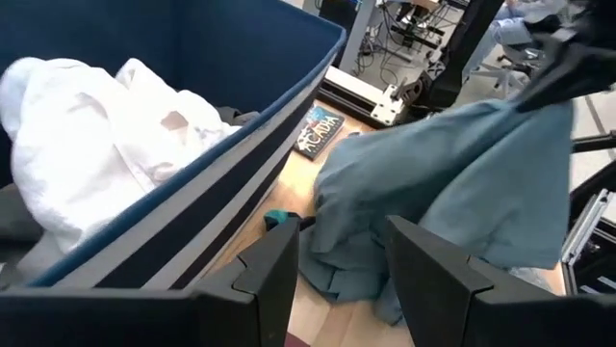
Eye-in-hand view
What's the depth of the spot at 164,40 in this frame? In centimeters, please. ~44.1 cm
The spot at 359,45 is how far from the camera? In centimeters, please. ~214.8 cm
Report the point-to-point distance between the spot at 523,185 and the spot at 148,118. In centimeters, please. ~38.0 cm
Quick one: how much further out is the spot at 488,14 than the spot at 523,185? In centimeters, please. ~18.1 cm
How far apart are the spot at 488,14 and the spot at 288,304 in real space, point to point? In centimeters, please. ~59.7 cm
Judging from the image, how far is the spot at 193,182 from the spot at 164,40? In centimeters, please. ~35.4 cm
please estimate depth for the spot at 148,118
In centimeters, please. ~28.4 cm
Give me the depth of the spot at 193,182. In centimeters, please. ~18.2 cm
